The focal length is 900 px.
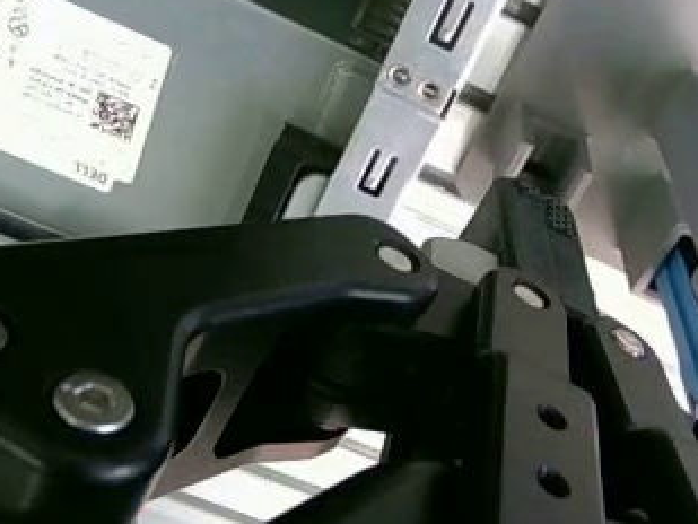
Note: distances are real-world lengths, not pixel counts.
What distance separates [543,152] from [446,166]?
0.150 ft

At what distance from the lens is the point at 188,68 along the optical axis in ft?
0.691

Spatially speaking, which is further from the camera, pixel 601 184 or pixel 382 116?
pixel 601 184

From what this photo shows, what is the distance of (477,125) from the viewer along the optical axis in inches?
14.66

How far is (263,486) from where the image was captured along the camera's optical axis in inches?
19.14

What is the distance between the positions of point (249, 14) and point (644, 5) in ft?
0.631

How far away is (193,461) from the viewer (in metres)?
0.101

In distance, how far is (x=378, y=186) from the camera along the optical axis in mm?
203

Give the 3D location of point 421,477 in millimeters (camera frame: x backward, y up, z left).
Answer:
(-88, -22, -7)

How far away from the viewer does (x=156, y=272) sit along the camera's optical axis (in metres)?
0.097

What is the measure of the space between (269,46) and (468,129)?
0.598 feet

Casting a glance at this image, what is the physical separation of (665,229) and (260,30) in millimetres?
204

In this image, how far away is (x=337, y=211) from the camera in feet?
0.680

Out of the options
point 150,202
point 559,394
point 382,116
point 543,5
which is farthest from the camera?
point 543,5

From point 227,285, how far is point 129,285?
0.034 ft

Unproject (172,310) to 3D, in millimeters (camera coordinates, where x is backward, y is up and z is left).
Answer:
(-92, -5, 17)

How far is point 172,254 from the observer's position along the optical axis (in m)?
0.100

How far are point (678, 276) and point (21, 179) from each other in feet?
0.756

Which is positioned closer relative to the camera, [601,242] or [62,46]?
[62,46]

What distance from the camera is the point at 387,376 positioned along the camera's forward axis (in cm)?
11.1

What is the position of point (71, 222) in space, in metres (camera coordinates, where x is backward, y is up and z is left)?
(-0.236, 0.010, 0.070)

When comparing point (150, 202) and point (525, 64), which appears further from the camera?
point (525, 64)

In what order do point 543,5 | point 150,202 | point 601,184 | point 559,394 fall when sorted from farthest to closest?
point 601,184 > point 543,5 > point 150,202 > point 559,394
